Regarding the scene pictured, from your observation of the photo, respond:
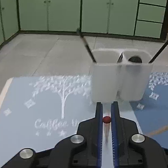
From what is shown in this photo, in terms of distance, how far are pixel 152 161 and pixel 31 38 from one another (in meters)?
2.289

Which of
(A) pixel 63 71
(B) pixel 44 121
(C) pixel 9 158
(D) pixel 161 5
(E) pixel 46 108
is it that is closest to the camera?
(C) pixel 9 158

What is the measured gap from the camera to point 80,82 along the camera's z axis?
1.631 feet

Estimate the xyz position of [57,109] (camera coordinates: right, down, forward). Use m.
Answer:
(-0.066, 0.064, 0.409)

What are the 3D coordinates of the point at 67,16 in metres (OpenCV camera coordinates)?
(-0.242, -0.889, 2.068)

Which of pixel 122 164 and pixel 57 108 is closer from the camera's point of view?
pixel 122 164

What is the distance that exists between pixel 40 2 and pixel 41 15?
0.633 ft

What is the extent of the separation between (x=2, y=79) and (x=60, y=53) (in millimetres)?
696

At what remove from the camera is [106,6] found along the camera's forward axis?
1911mm

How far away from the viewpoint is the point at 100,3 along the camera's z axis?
6.213ft

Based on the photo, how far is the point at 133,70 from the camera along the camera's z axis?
36.2cm

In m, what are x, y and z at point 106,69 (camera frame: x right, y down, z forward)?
(0.048, -0.032, 0.356)

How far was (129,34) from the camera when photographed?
2.100m

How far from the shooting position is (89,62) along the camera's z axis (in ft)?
5.349

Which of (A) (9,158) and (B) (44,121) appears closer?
(A) (9,158)

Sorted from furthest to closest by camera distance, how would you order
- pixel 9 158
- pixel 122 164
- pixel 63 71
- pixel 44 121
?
pixel 63 71 → pixel 44 121 → pixel 9 158 → pixel 122 164

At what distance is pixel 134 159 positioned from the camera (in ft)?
0.231

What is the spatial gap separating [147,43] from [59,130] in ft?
6.680

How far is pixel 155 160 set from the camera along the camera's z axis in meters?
0.061

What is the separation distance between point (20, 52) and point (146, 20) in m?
1.631

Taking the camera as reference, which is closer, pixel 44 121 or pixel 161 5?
pixel 44 121

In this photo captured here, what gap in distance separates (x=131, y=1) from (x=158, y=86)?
1.737 meters

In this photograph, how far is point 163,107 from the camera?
40.7 cm
